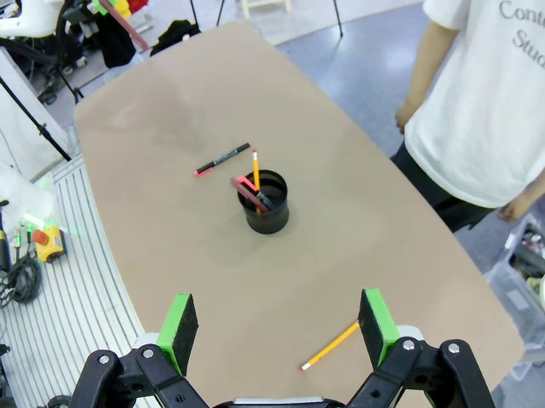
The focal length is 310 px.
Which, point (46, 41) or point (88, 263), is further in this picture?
point (46, 41)

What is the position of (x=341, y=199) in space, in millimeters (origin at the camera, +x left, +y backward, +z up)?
(-135, -597, 26)

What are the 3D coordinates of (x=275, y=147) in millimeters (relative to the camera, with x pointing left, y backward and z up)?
(-5, -656, 140)

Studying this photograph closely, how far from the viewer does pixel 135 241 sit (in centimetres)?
59.1

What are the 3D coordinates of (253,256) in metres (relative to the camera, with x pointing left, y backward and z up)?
(0.036, -0.564, -0.080)

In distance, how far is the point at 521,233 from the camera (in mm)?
1241

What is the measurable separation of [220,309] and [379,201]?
36.8 cm

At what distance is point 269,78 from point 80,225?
66.3 centimetres

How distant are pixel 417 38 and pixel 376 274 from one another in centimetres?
256.2

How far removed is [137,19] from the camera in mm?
2458

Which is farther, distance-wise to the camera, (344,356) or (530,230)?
(530,230)

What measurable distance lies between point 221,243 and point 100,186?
0.34 metres

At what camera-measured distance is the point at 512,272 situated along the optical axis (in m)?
1.19

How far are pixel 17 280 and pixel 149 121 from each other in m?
0.63

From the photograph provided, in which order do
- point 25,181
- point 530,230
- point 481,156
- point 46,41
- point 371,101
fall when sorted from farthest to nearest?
point 46,41 > point 371,101 > point 530,230 > point 25,181 > point 481,156

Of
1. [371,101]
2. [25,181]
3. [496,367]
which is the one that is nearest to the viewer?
[496,367]

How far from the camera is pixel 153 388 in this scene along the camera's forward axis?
81 mm

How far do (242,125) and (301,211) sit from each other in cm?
25.1

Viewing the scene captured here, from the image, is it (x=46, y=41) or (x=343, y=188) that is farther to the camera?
(x=46, y=41)

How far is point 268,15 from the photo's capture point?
2.41 meters

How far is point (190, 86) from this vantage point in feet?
2.48

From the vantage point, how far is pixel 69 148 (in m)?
1.90

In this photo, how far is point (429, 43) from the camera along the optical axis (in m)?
0.54
